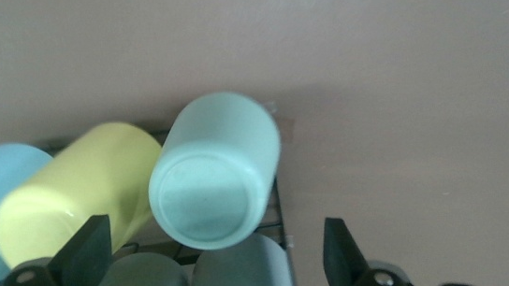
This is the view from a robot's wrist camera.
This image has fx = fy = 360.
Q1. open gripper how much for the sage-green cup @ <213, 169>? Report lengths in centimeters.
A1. approximately 6.0cm

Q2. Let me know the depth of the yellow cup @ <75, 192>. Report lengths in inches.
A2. approximately 7.3in

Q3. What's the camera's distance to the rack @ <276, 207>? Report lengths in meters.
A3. approximately 0.342m

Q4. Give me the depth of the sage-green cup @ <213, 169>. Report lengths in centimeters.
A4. approximately 17.5cm

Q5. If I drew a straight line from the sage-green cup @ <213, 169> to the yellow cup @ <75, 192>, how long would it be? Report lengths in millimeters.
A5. approximately 75mm

